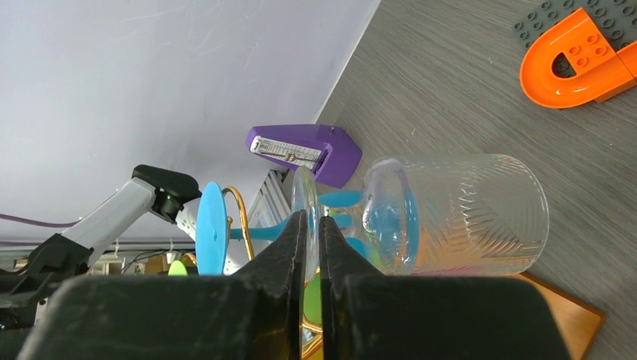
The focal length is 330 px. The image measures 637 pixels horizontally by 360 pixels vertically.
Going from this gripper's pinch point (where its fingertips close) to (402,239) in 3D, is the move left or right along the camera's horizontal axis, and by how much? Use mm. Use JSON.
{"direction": "right", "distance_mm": 41}

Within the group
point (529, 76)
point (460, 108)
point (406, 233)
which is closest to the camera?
point (406, 233)

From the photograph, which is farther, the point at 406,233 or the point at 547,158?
the point at 547,158

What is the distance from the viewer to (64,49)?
53.2cm

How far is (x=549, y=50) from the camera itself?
0.355 m

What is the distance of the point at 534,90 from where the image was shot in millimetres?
363

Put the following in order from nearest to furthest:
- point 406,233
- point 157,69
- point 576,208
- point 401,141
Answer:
point 406,233, point 576,208, point 401,141, point 157,69

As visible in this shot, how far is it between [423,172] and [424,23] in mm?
459

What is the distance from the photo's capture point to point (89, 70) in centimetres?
56.6

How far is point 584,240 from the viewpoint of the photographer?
1.098 ft

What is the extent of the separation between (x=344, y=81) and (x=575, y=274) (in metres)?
0.512

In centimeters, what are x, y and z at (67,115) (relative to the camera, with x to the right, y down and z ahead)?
(-47.3, -12.2, 60.0)

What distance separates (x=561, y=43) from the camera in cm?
34.6

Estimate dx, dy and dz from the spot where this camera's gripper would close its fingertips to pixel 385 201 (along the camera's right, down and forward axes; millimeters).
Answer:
(35, -7, 11)

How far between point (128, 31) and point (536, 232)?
0.650m

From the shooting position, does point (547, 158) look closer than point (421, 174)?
No

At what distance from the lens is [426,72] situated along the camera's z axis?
51.6cm

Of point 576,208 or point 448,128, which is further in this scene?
point 448,128

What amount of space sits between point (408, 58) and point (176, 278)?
1.912 feet

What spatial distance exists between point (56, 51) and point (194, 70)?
215 mm

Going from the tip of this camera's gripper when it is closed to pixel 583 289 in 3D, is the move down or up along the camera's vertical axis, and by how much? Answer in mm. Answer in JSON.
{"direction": "down", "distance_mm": 95}

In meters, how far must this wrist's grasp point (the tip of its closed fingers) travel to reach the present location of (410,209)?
0.046

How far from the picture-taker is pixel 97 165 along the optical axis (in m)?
0.688

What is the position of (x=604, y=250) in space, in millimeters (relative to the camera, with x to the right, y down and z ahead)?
(284, 70, 322)

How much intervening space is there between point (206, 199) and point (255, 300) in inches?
8.79

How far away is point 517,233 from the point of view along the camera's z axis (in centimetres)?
16.0

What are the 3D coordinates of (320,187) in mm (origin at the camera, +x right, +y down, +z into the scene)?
(0, 15, 708)
